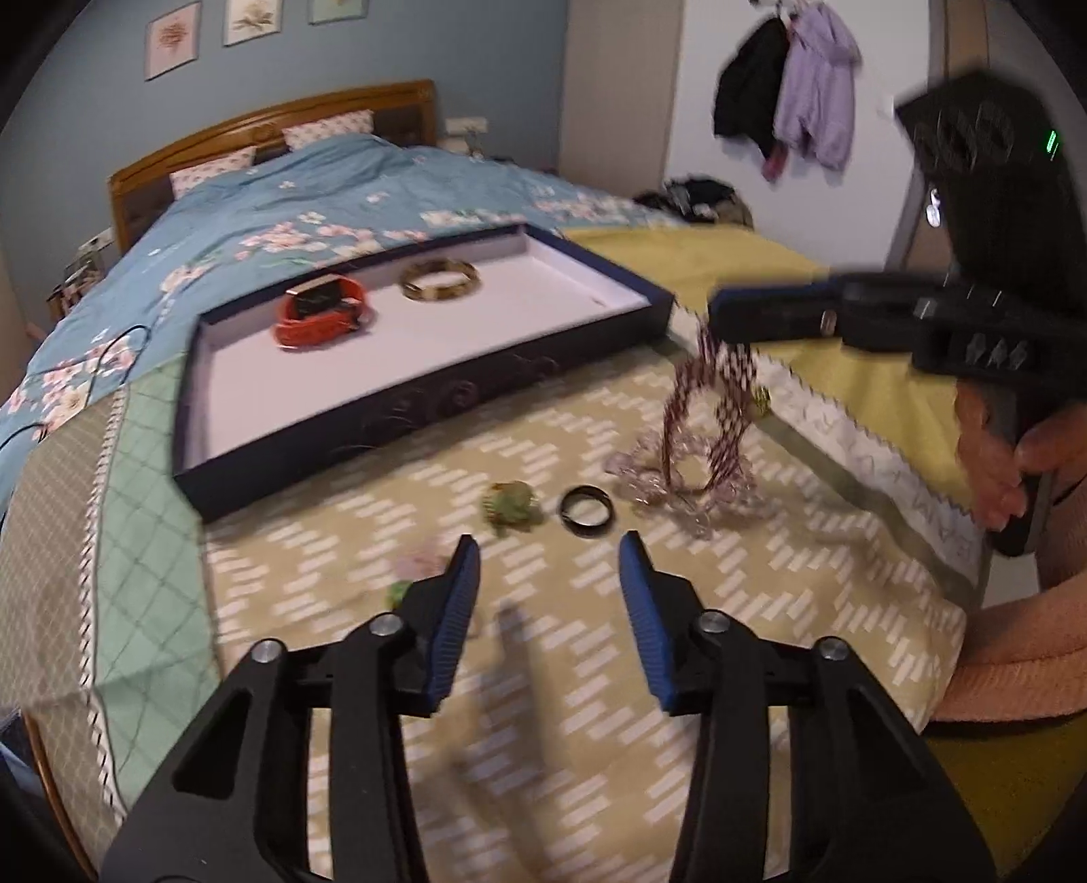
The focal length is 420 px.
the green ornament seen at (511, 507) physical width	0.9 in
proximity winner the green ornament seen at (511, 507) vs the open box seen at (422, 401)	the green ornament
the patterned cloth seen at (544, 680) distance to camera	4.6 in
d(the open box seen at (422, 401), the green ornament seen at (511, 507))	2.6 in
